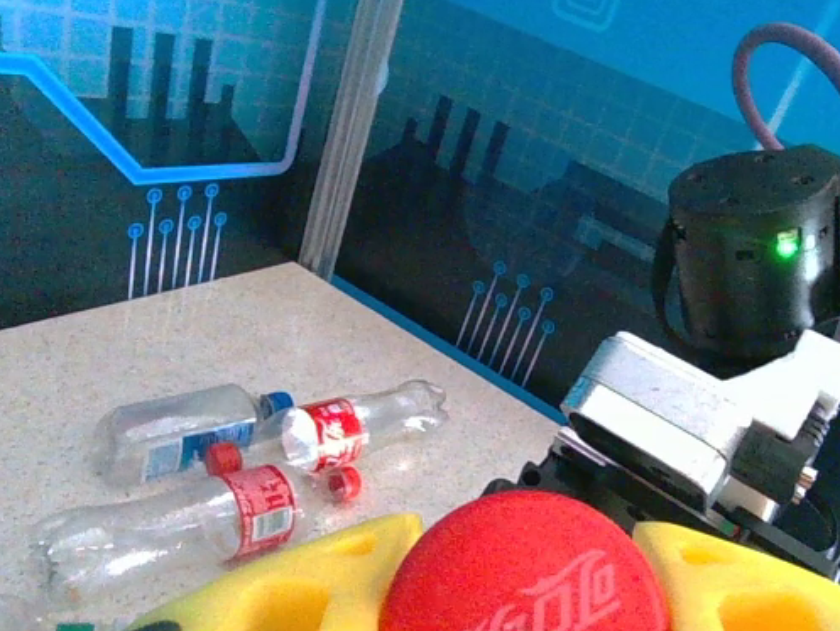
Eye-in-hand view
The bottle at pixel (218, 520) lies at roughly 46.9 centimetres from the camera.
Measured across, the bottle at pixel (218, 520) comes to 5.8 centimetres.
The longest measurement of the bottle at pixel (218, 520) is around 23.8 centimetres.
